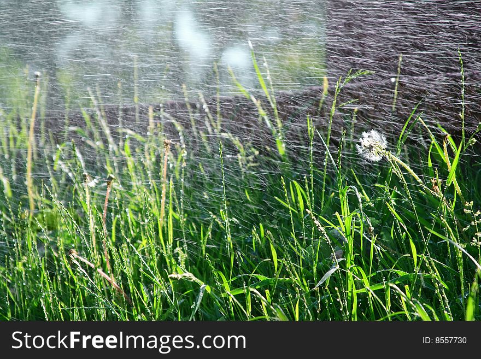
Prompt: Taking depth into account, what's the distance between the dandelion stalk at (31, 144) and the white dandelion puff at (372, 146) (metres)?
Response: Estimated: 0.471 m.

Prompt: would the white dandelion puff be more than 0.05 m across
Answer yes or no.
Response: No.

